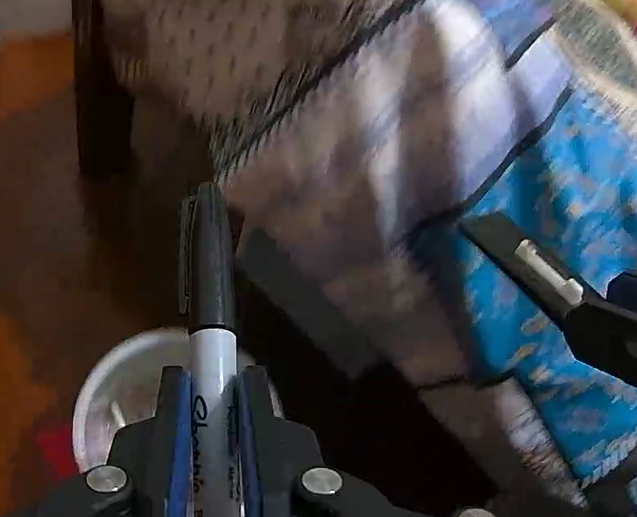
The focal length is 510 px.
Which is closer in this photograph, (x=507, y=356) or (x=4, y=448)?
(x=507, y=356)

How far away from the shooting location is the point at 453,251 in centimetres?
30.2

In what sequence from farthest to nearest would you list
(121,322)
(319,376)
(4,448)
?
1. (319,376)
2. (121,322)
3. (4,448)

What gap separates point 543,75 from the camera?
31.8 cm

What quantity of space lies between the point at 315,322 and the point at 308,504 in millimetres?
595

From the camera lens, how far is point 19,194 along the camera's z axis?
1.995 ft

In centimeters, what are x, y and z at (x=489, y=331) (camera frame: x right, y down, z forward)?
(11.1, 4.6, 31.0)

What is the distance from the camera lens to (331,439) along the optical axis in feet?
2.137

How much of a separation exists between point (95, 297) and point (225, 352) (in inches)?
21.43

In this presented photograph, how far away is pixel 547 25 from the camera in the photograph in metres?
0.374

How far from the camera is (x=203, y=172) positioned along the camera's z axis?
0.733 metres

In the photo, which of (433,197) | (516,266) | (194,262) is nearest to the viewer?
(194,262)

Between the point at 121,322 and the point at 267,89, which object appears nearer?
the point at 267,89

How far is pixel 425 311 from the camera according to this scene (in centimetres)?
33.6

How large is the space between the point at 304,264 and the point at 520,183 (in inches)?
6.16

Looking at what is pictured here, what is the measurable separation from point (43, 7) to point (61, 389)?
43.5 centimetres

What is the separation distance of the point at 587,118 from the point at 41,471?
646 millimetres

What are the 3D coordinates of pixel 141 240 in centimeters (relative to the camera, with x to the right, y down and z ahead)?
(-23.9, -2.4, 65.4)

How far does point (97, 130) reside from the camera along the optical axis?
54.3 cm

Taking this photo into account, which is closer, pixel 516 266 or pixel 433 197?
pixel 516 266

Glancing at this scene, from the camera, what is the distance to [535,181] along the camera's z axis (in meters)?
0.296

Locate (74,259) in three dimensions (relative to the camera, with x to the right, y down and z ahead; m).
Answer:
(-0.318, 0.002, 0.606)

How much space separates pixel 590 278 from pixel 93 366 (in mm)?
540
